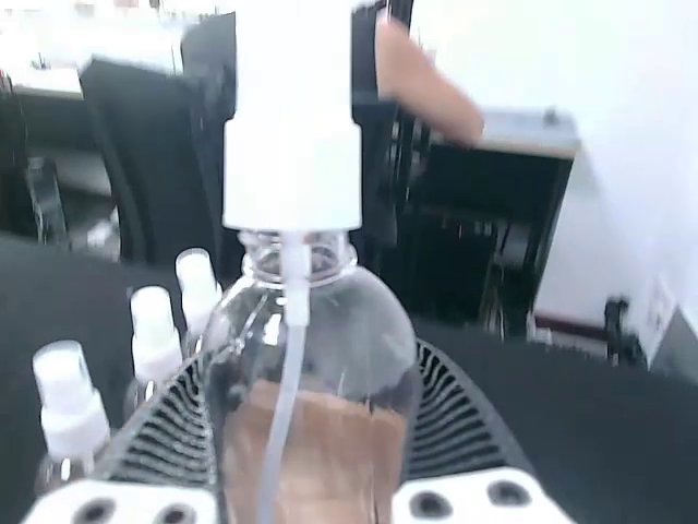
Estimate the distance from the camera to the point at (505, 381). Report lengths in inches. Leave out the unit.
15.3
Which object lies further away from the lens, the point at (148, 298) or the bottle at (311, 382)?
point at (148, 298)
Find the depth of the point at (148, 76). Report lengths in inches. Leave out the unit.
26.5
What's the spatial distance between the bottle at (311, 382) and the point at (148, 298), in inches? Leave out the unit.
6.7
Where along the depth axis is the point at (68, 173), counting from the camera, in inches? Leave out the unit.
77.5
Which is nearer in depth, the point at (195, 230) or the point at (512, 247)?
point at (195, 230)
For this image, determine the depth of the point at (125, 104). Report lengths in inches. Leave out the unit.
27.5
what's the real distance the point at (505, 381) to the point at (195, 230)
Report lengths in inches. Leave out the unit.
20.7
